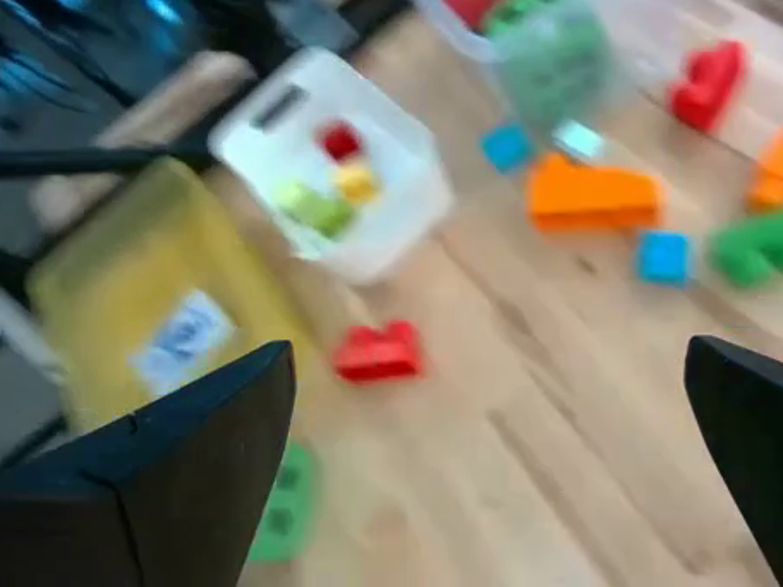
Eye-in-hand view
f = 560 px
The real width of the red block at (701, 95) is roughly 1.6 inches.
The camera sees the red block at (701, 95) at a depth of 16.4 inches.
